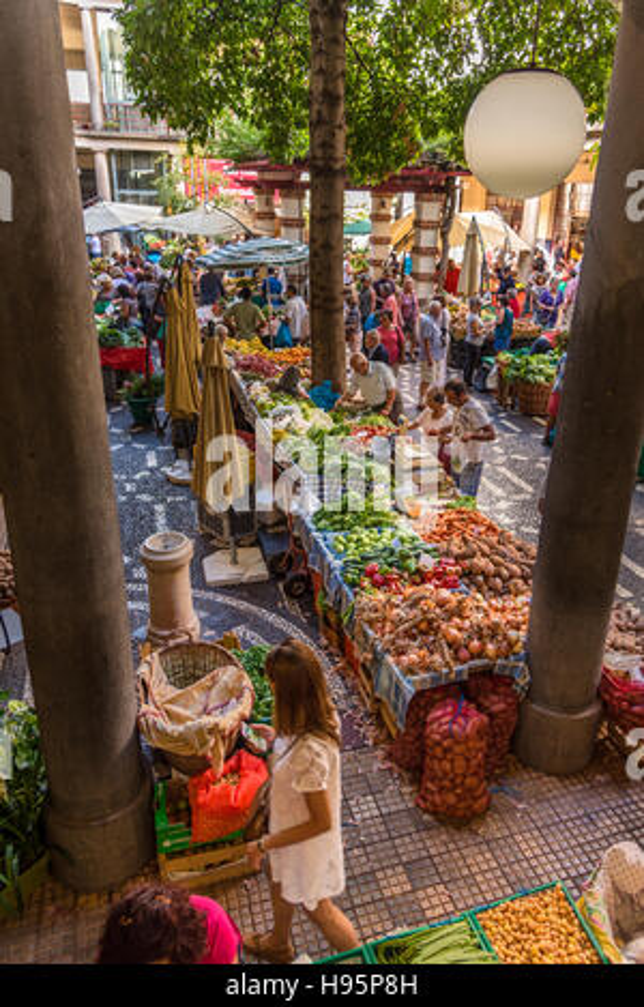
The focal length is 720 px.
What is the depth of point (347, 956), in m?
2.951
